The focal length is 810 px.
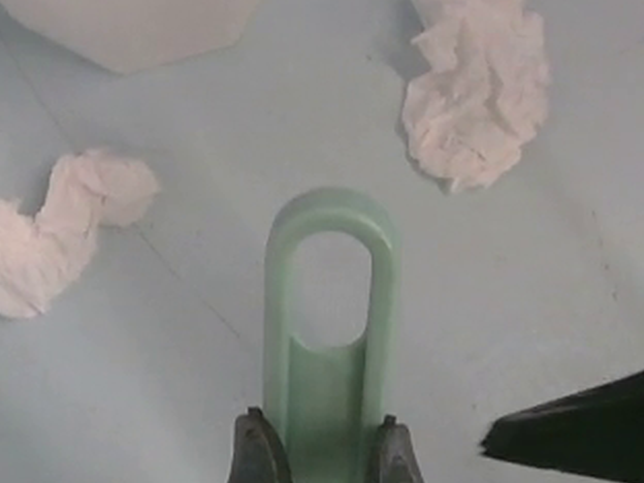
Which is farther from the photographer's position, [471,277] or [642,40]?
[642,40]

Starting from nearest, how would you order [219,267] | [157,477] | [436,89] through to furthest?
[157,477] → [219,267] → [436,89]

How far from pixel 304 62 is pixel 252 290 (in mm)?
127

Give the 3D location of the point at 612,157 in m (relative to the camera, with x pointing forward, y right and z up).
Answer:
(0.450, 0.161, 0.046)

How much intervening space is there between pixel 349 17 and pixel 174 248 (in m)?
0.160

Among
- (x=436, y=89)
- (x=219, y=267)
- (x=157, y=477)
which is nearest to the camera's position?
(x=157, y=477)

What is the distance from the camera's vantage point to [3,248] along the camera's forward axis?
0.407m

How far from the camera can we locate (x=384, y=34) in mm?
457

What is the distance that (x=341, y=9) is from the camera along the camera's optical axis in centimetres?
45.8

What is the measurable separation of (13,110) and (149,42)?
0.083 meters

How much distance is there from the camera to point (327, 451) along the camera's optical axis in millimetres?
152

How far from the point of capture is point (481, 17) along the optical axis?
1.479 ft

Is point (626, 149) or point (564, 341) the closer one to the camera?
point (564, 341)

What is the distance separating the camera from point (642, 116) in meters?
0.458

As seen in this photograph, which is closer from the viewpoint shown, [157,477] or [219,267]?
[157,477]

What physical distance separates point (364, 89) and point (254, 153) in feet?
0.228

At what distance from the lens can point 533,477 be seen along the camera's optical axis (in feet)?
1.328

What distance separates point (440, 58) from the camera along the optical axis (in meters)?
0.439

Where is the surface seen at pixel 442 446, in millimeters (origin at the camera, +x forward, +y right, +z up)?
(405, 62, -106)

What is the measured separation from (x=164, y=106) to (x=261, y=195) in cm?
6.9

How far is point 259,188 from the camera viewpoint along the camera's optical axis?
430mm

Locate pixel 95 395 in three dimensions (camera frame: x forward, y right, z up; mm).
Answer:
(399, -113, -77)

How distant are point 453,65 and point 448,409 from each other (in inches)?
7.17
